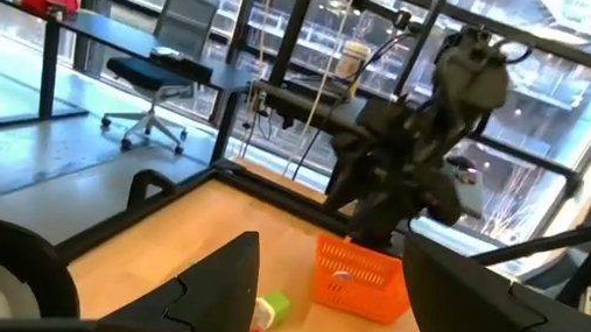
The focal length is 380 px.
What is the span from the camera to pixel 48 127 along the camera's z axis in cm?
273.6

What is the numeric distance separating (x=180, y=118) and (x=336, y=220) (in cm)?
308.1

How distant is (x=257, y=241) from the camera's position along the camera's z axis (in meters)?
0.101

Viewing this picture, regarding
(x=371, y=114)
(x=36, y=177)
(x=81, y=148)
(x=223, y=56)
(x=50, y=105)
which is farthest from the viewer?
(x=223, y=56)

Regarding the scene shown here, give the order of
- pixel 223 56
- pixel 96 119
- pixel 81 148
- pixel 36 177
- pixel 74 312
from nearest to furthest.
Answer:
pixel 74 312 < pixel 36 177 < pixel 81 148 < pixel 96 119 < pixel 223 56

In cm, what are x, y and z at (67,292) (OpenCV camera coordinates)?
(-15.2, 8.5, 24.6)

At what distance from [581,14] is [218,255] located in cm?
375.6

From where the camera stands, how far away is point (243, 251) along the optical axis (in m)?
0.090

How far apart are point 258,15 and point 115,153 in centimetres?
173.1

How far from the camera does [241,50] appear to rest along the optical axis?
353.1cm

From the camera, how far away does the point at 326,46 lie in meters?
3.290

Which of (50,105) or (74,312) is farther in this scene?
(50,105)

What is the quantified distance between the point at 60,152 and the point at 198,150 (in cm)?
108.3

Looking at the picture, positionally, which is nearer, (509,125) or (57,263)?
(57,263)

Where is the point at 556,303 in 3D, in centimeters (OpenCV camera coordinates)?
(4.5, 2.4, 6.4)

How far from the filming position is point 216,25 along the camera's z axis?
138.60 inches

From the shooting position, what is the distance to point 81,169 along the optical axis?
2373 mm

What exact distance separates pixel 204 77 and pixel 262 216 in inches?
58.31

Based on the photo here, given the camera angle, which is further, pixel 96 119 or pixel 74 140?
pixel 96 119

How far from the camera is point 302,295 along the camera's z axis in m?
0.562

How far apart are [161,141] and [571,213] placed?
3.533 meters

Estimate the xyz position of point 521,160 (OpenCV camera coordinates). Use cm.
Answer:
(195.4, -4.9, 324.8)

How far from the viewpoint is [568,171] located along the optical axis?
319.4cm
